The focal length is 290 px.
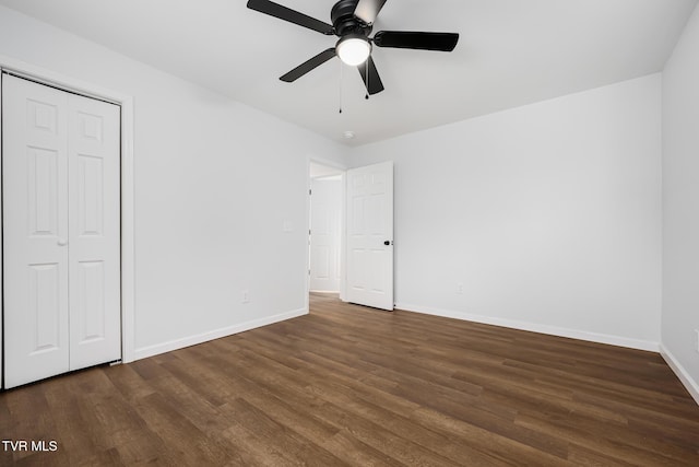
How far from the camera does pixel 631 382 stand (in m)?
2.12

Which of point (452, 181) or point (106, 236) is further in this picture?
point (452, 181)

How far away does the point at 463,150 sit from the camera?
3.79m

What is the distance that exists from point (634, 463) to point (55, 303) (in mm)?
3623

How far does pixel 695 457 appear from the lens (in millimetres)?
1377

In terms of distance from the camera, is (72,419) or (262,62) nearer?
(72,419)

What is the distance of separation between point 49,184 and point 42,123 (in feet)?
1.44

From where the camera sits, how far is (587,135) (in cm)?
299

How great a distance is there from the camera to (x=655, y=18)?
197cm

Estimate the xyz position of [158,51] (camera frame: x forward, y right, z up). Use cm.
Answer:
(239, -157, 149)

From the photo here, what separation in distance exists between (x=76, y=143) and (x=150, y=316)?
150 centimetres

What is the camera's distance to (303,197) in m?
4.03

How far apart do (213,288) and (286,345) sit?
3.18 feet

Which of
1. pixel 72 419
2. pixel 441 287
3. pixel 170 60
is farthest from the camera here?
pixel 441 287

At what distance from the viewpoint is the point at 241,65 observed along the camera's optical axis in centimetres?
256

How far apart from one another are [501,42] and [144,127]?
3.03 meters

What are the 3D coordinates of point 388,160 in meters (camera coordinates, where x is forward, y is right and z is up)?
(4.49, 0.60, 1.13)

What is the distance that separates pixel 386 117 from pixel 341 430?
332cm

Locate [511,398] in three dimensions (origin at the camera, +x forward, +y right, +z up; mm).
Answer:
(1896, 1058, -1076)

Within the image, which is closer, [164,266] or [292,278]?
[164,266]

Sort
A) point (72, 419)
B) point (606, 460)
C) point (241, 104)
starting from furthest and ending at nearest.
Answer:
1. point (241, 104)
2. point (72, 419)
3. point (606, 460)

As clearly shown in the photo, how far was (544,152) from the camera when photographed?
3230mm

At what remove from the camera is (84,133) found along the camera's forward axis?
7.47ft
